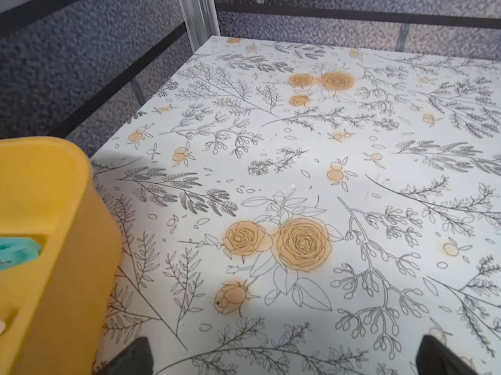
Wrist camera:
Q: Is the gap between the fingertips and the teal clothespin located at column 6, row 251 smaller than 9 centimeters?
A: No.
